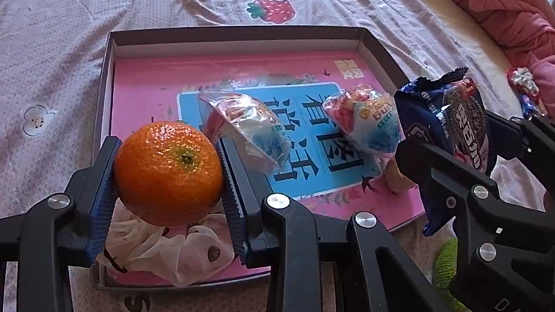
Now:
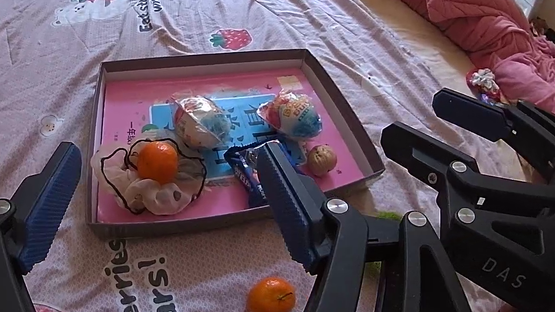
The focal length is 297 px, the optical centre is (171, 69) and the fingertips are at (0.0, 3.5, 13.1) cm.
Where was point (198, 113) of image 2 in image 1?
[246, 124]
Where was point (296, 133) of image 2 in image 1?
[372, 144]
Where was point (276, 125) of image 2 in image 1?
[346, 128]
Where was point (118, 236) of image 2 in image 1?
[137, 292]
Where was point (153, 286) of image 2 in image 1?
out of view
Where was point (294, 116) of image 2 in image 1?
[374, 120]
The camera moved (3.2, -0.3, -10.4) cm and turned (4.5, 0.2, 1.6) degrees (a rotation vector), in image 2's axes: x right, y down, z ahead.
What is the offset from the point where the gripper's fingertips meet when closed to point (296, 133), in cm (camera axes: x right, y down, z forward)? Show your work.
Match in image 1: (372, 144)
Lens distortion: too large to triangulate
Depth by eye ≈ 29.0 cm
Right of the camera ≈ 13.3 cm
Down from the camera ≈ 6.8 cm
From the fingertips = (right, down, depth) - fingertips = (13.3, 6.8, 29.0) - (0.0, 3.5, 13.1) = (13.3, 3.3, 15.9) cm
Between the fingers? no
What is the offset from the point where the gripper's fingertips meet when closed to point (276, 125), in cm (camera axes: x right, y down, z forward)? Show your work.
Match in image 1: (346, 128)
Lens distortion: too large to triangulate
Depth by eye ≈ 30.7 cm
Right of the camera ≈ 11.5 cm
Down from the camera ≈ 6.2 cm
From the fingertips = (right, down, depth) - fingertips = (11.5, 6.2, 30.7) - (0.0, 3.5, 13.1) = (11.5, 2.7, 17.6) cm
Between the fingers? no
